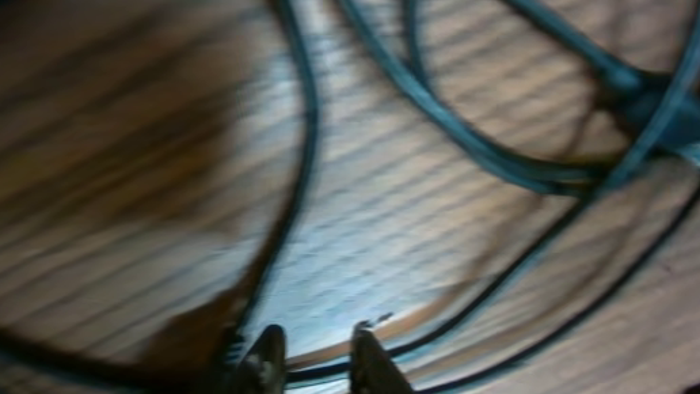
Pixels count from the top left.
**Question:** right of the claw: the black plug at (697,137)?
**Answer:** Yep.

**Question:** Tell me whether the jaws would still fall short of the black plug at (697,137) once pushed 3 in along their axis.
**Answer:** Nope.

